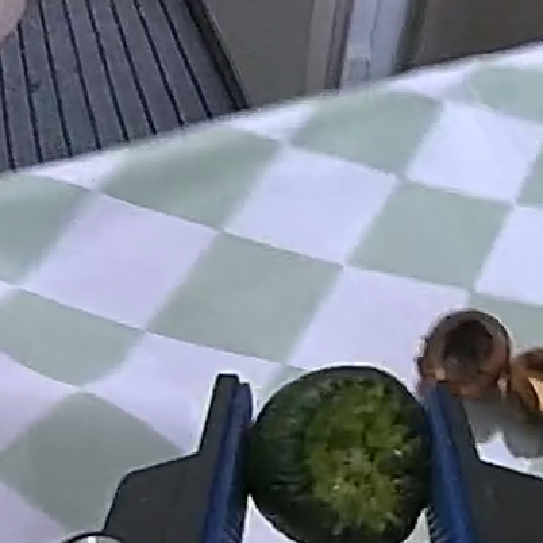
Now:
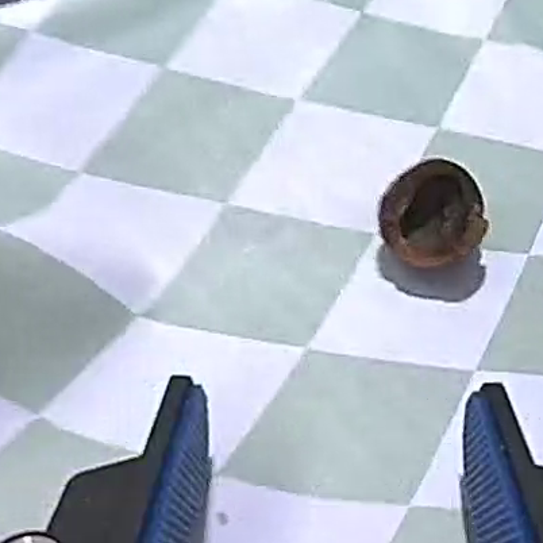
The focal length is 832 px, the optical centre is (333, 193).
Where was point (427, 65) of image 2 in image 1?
[461, 229]
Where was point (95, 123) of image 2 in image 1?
[157, 284]
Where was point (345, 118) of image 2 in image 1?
[387, 282]
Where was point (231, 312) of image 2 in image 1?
hidden
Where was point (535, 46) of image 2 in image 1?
out of view
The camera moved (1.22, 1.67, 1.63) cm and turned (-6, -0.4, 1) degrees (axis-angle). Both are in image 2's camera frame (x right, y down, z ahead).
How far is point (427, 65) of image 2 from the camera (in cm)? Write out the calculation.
Match in image 1: (461, 229)
Lens distortion: small
With the camera's turn undone = (461, 229) rotated by (6, 0.4, -1) degrees = (467, 139)
Parallax in y = 139 - 65 = 74 px
Pixels from centre = 139 - 193 = -54 px
Depth = (focal length * move down - pixels from centre * move ahead) / parallax = (832 * 1.67 - (-54) * 1.63) / 74 = (1389.44 - (-88.02)) / 74 = 1477.46 / 74 = 20.0 cm
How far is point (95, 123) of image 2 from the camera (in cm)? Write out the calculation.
Match in image 1: (157, 284)
Lens distortion: too large to triangulate
Estimated depth: about 17.0 cm
